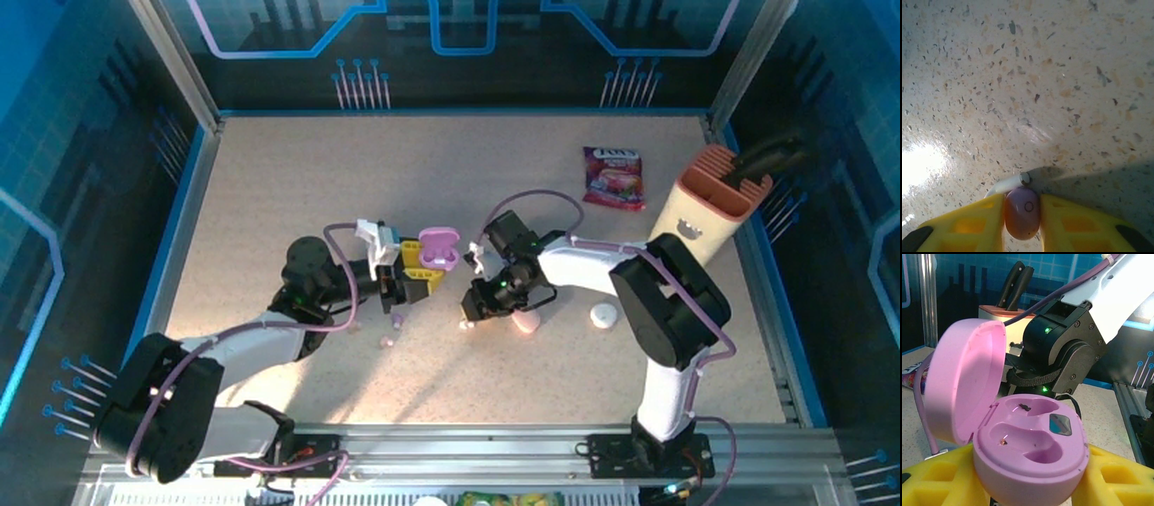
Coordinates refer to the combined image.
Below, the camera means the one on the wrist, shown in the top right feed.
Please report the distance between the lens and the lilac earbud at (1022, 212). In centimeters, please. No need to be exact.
9 cm.
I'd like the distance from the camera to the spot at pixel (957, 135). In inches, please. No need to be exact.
5 in.
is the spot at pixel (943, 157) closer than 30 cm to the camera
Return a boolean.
True
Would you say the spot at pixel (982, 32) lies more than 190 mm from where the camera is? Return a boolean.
False
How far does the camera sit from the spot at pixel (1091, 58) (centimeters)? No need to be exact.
7 cm.
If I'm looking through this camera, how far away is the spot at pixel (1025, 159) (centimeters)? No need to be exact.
9 cm.
